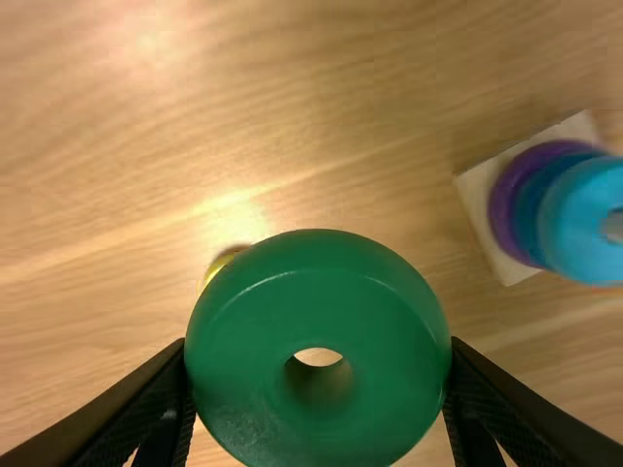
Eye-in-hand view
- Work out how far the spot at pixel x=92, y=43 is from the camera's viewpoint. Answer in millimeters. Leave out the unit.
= 227
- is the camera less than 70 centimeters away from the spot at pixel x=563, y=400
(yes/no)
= yes
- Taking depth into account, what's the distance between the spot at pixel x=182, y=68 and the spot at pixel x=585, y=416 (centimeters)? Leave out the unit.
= 39.3
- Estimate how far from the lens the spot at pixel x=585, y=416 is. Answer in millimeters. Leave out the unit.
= 301
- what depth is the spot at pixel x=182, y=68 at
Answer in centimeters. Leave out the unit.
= 23.1
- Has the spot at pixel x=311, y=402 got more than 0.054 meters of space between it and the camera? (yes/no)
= yes
